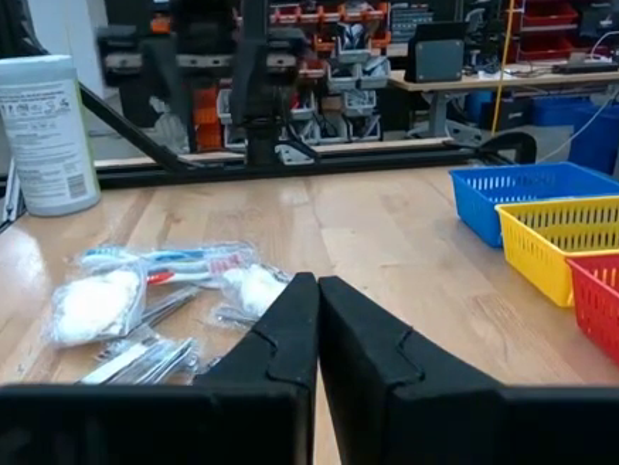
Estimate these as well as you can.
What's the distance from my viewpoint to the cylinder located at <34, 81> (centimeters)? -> ~57.6 cm
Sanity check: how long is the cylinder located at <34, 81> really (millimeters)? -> ~210 mm
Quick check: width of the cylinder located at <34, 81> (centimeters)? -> ~10.0 cm
